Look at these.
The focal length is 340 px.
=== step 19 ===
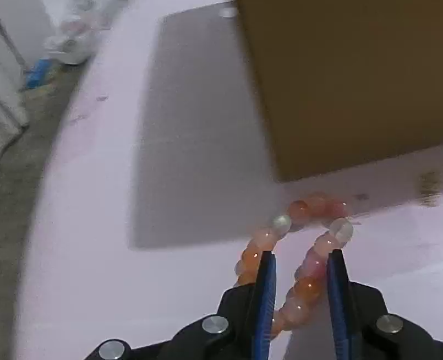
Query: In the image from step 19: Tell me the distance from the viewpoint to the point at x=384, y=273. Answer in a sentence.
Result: It's about 11.8 centimeters away.
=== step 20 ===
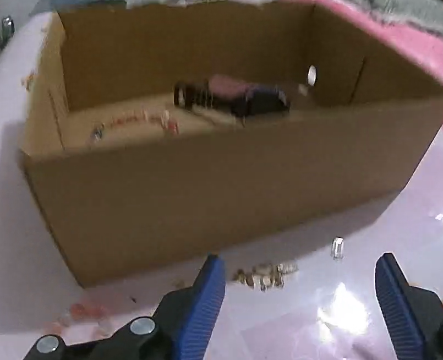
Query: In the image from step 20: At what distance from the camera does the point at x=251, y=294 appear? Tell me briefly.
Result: 21.5 centimeters, roughly.
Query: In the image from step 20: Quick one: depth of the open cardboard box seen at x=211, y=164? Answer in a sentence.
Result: The open cardboard box seen at x=211, y=164 sits about 16.9 centimeters away.
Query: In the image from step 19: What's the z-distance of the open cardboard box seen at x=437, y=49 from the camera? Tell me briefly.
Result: Around 9.4 centimeters.
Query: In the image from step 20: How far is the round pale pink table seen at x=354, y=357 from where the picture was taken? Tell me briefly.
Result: About 18.2 centimeters.
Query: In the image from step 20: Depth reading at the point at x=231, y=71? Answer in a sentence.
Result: It's roughly 38.7 centimeters from the lens.
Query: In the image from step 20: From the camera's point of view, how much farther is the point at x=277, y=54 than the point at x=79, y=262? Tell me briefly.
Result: Just about 20.6 centimeters.
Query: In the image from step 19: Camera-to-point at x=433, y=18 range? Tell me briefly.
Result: 8.4 centimeters.
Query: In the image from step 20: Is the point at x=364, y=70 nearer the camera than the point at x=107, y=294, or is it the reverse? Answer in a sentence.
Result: I'd say the point at x=107, y=294.
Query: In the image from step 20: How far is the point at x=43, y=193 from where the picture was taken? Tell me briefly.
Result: Maybe 14.2 centimeters.
